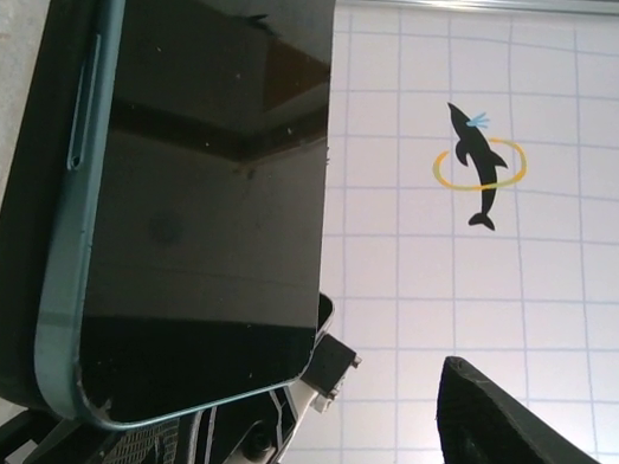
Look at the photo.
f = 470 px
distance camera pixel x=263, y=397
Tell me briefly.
Along the camera's viewing axis, pixel x=263, y=397 is 0.140 metres out.
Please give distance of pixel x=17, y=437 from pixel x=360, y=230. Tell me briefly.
Measured in 3D, the distance from pixel x=17, y=437 to pixel x=360, y=230 is 0.526 metres.
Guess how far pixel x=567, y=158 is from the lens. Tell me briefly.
The depth of pixel x=567, y=158 is 0.674 metres.
